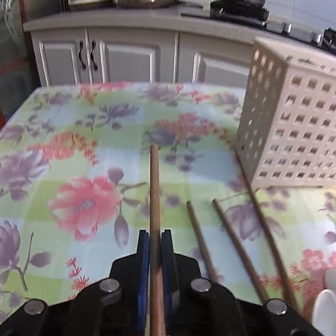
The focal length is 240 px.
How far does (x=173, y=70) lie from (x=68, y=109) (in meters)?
0.515

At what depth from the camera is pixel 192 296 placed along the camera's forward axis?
6.9 centimetres

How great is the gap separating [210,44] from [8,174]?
66.7cm

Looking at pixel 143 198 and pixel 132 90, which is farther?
pixel 132 90

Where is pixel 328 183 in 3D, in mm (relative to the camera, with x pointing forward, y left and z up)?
(265, -207, -18)

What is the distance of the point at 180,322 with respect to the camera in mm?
60

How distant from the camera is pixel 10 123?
35.5 cm

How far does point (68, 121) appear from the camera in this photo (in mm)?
354

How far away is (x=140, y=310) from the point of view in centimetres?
6.5

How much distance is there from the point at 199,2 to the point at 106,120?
109.9 centimetres

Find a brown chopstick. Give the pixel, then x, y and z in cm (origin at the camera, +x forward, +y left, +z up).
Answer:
[155, 195], at (14.7, 0.7, -1.7)

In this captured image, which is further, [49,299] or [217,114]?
[217,114]

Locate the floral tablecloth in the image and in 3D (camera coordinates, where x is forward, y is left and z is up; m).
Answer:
(77, 163), at (0.283, 0.109, 0.006)

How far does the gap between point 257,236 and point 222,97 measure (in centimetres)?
29.3

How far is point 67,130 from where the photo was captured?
0.335 m

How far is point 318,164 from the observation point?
9.58 inches

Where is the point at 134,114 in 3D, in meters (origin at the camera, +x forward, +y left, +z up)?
(0.370, 0.052, 0.083)

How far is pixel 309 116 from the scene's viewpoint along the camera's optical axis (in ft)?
0.651
